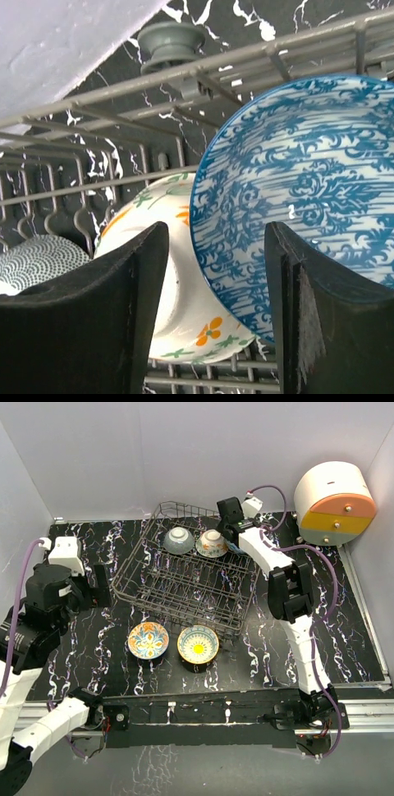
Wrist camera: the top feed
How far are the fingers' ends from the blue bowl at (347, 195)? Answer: 6.6 centimetres.
